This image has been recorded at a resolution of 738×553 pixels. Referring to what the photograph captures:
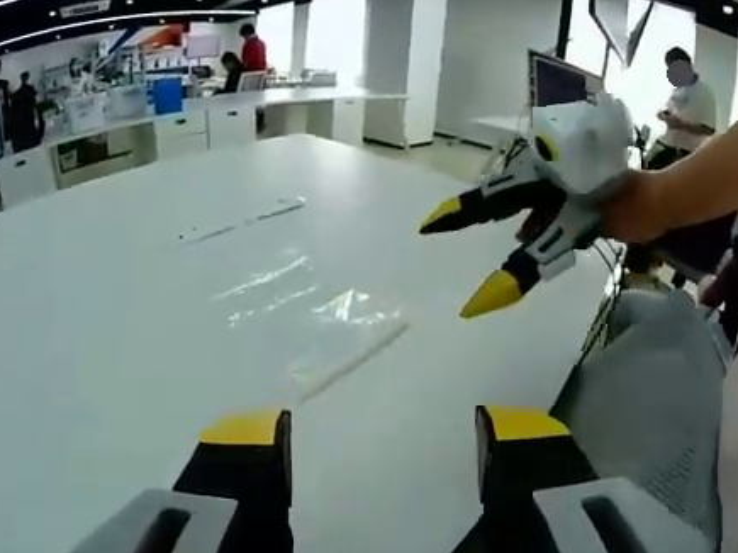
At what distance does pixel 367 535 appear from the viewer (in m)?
0.221

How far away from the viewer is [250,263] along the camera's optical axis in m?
0.527

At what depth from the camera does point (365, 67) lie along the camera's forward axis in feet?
14.081

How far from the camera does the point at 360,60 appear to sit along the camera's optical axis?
4728mm

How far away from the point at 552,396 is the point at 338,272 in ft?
1.103

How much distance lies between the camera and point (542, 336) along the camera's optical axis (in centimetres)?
42.2

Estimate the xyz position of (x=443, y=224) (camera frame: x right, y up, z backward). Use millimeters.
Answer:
(67, 46, -316)

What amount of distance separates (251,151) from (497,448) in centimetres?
117.3

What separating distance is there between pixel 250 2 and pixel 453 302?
7.757 meters

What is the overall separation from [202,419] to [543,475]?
12.30 inches

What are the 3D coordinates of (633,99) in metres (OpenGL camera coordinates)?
(3.027, 1.941, -2.877)

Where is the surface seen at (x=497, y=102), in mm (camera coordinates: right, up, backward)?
(1774, 2360, -4278)

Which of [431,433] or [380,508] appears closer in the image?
[380,508]

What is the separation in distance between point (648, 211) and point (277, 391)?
382mm

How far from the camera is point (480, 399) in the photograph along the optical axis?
1.116 feet

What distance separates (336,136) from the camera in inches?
128.07

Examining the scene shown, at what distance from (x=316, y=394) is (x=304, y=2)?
6805 mm

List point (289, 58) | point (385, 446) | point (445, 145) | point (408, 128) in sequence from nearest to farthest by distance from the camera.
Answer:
point (385, 446) → point (408, 128) → point (445, 145) → point (289, 58)

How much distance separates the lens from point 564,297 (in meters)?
0.496

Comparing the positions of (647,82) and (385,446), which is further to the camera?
(647,82)

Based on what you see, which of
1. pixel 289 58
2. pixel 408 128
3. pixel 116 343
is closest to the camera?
pixel 116 343

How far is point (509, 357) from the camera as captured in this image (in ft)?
1.288

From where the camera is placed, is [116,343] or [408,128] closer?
[116,343]
